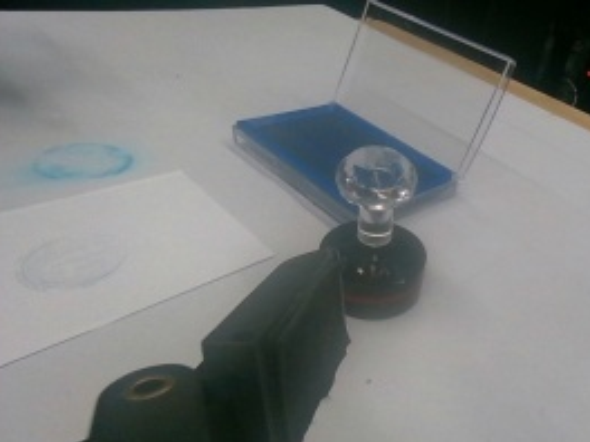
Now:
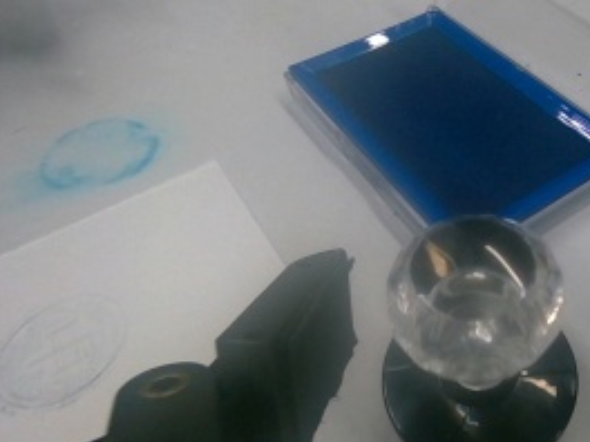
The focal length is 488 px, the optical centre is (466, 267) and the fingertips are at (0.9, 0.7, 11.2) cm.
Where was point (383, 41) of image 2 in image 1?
[300, 115]
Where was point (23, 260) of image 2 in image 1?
[32, 214]
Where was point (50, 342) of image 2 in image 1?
[66, 256]
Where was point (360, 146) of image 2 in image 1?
[291, 165]
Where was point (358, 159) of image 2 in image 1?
[289, 174]
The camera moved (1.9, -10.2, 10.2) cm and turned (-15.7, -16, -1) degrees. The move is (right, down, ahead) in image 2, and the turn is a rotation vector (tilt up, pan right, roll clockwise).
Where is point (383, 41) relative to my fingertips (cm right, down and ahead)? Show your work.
In image 1: (300, 115)
Lens distortion: small
Without the rotation = (300, 115) rotated by (15.7, 16, 1) degrees = (435, -38)
Disparity in y = -38 - 41 = -79 px
Pixels from centre = -38 - 267 = -305 px
Depth = (focal length * move down - pixels from centre * move ahead) / disparity = (488 * (-10.2) - (-305) * 10.2) / (-79) = (-4977.6 - (-3111)) / (-79) = -1866.6 / (-79) = 23.6 cm
Right of the camera = (x - centre x) * depth / focal length = (383 - 466) * 23.6 / 488 = -4.0 cm
Down from the camera = (y - centre y) * depth / focal length = (41 - 267) * 23.6 / 488 = -10.9 cm
From the fingertips = (right, down, depth) - fingertips = (-4.0, -10.9, 23.6) - (0.9, 0.7, 11.2) = (-4.9, -11.6, 12.4) cm
Between the fingers? no
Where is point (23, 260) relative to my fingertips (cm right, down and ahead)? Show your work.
In image 1: (32, 214)
Lens distortion: small
Without the rotation = (32, 214) rotated by (15.7, 16, 1) degrees = (215, 87)
Disparity in x = 215 - 23 = 192 px
Pixels from centre = 215 - 466 = -251 px
Depth = (focal length * move right - pixels from centre * move ahead) / disparity = (488 * 1.9 - (-251) * 10.2) / 192 = (927.2 - (-2560.2)) / 192 = 3487.4 / 192 = 18.2 cm
Right of the camera ~ -16.7 cm
Down from the camera ~ -0.3 cm
From the fingertips = (right, down, depth) - fingertips = (-16.7, -0.3, 18.2) - (0.9, 0.7, 11.2) = (-17.6, -1.0, 7.0) cm
Between the fingers? no
